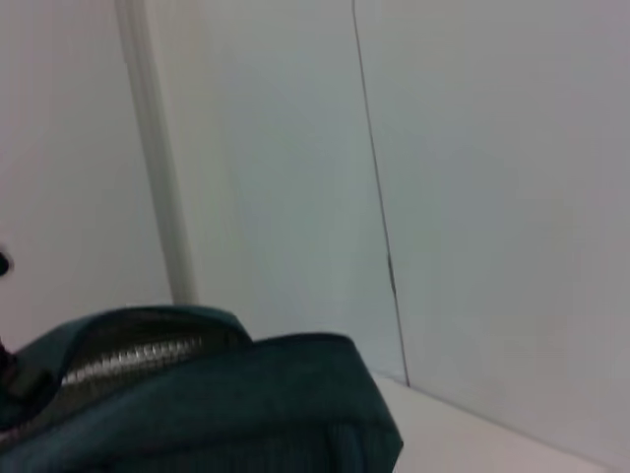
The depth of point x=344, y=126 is 25.2 inches.
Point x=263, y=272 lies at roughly 36.0 inches from the camera.
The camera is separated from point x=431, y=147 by 20.9 inches.
